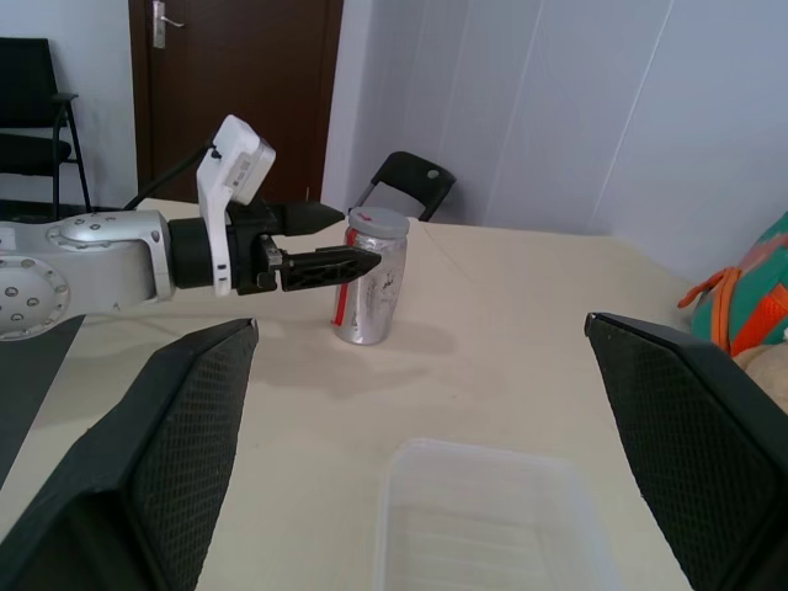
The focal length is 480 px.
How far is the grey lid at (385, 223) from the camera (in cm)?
38.4
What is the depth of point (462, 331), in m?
0.475
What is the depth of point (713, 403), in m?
0.064
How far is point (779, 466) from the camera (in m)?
0.055
